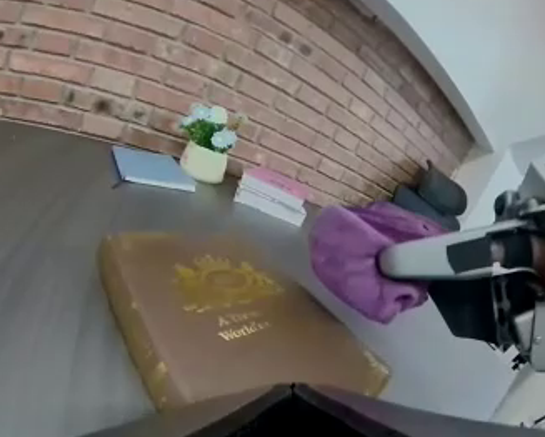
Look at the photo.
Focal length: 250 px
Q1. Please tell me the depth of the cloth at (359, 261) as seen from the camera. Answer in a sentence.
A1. Relative to the camera, the cloth at (359, 261) sits at a depth of 6.9 in.

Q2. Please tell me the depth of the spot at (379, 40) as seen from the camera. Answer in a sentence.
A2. Relative to the camera, the spot at (379, 40) sits at a depth of 29.8 in.

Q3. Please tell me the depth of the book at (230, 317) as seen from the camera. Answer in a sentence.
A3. Relative to the camera, the book at (230, 317) sits at a depth of 6.3 in.

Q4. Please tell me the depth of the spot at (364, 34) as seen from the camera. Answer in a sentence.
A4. Relative to the camera, the spot at (364, 34) sits at a depth of 28.8 in.

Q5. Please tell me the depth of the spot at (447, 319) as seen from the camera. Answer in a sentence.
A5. Relative to the camera, the spot at (447, 319) sits at a depth of 6.9 in.

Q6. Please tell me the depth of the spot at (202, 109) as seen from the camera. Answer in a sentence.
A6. Relative to the camera, the spot at (202, 109) sits at a depth of 21.3 in.

